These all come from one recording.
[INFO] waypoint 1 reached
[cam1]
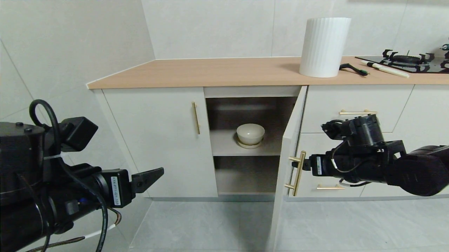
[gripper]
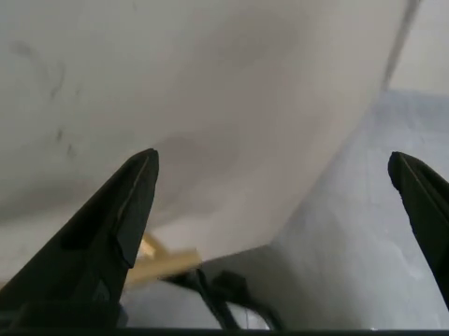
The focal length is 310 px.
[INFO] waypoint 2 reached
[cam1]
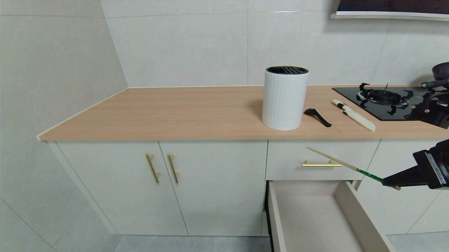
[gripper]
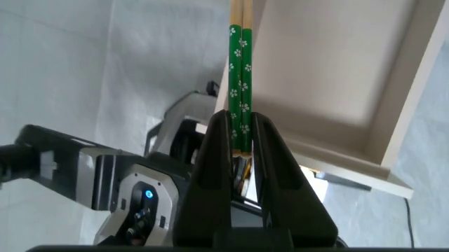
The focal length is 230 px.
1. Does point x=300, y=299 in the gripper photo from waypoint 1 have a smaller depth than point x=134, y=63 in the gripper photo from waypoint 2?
yes
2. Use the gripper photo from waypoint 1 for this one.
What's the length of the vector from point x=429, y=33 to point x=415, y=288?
~51.9 cm
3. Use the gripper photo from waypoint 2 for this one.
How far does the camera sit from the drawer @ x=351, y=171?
~40.2 cm
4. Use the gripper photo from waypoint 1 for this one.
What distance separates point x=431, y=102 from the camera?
~67.3 cm
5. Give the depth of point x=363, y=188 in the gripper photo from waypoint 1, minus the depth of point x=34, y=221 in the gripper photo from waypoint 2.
-54.1 cm
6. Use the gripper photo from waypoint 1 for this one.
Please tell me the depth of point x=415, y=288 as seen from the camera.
~62.4 cm
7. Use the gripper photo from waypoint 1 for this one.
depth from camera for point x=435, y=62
~45.3 cm
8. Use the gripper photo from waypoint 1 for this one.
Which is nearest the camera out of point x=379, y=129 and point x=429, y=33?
point x=429, y=33
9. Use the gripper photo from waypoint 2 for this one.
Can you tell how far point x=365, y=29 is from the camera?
~54.0 cm
